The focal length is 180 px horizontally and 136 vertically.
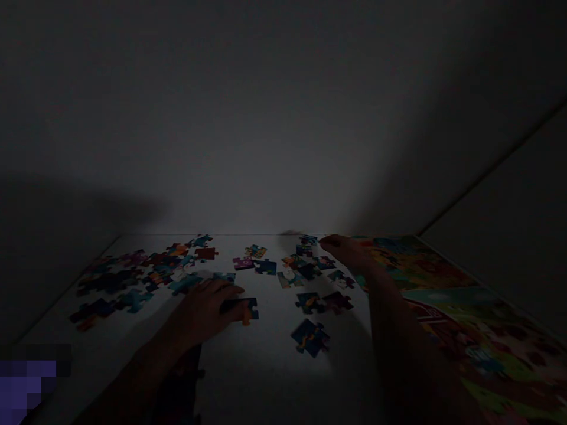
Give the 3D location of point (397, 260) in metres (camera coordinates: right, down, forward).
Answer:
(0.306, 0.175, 0.528)

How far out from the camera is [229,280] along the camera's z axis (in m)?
0.377

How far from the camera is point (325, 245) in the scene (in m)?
0.416

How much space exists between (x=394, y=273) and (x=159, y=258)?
0.562 meters

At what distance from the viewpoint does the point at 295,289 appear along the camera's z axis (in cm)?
38.4

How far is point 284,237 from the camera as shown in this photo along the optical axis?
0.546 m

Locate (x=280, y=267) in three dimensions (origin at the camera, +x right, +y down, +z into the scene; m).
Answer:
(-0.010, 0.172, 0.429)

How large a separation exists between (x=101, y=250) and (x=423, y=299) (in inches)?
28.89

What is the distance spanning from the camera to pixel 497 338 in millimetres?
365

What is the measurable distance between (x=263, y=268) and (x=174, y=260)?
0.677ft

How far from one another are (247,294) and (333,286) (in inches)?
7.37

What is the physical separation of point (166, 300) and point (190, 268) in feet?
0.279

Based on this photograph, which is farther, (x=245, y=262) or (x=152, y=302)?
(x=245, y=262)

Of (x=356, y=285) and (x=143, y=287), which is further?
(x=356, y=285)

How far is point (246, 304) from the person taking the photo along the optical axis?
12.47 inches

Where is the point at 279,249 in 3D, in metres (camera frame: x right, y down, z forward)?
(-0.014, 0.131, 0.488)

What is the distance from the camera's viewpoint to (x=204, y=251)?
440 millimetres

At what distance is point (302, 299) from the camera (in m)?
0.366

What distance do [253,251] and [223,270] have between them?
0.319ft

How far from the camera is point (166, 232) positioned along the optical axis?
0.470m
